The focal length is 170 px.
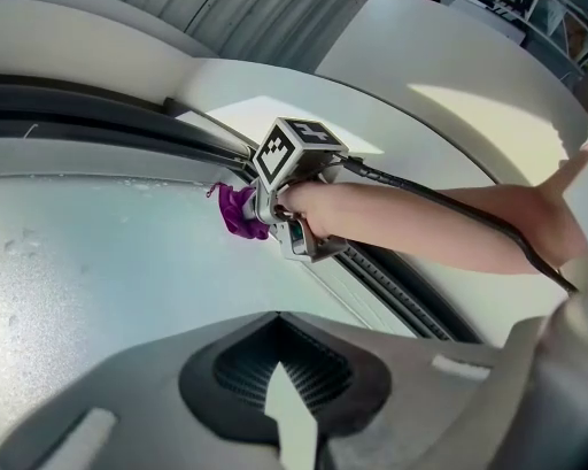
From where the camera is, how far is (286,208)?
207 mm

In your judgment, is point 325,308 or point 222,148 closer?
point 325,308

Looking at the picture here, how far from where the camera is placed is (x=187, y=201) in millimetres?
268

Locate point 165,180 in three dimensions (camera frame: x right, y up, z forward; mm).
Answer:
(-242, 102, 268)

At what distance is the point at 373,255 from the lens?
1.058 ft

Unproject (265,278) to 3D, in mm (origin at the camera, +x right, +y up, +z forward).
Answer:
(-40, -63, 243)

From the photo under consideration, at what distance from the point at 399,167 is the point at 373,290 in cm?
24.4

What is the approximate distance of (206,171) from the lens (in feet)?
1.094

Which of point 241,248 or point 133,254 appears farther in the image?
point 241,248

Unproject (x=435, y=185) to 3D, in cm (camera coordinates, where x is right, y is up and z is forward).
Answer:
(28.1, 9.3, 28.5)

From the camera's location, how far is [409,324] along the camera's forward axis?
0.881 ft

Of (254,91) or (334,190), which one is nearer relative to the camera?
(334,190)

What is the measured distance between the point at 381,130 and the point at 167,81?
0.977 meters

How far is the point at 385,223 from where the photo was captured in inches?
6.35

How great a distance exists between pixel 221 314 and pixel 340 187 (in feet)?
0.591

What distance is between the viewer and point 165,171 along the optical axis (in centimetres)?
25.6

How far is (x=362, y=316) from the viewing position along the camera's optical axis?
294 mm

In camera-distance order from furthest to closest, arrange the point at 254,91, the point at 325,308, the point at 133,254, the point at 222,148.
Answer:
the point at 254,91, the point at 222,148, the point at 325,308, the point at 133,254

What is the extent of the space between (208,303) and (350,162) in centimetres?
20.1

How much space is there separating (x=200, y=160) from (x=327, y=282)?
33.0cm

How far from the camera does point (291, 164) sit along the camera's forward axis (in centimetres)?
16.2

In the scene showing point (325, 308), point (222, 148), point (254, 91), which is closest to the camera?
point (325, 308)

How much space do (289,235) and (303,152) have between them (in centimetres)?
9.8
